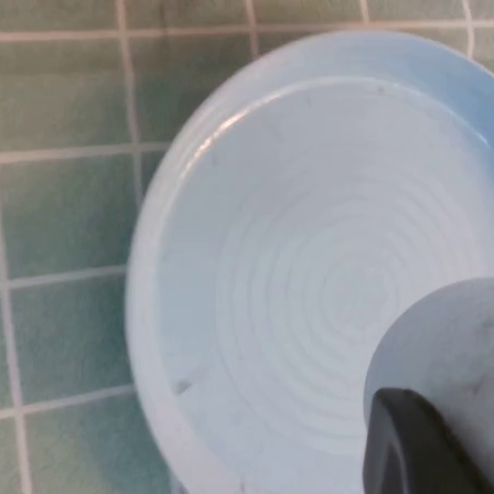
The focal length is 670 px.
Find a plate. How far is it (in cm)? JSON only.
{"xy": [346, 181], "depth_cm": 26.3}
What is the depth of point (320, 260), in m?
0.259
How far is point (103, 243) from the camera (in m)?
0.239
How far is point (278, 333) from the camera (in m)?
0.252
